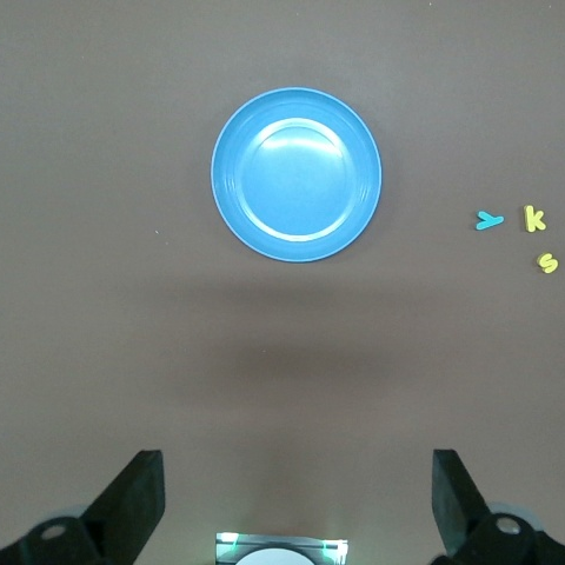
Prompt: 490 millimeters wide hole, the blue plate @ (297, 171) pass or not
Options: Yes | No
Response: Yes

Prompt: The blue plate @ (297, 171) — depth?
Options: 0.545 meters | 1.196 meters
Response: 0.545 meters

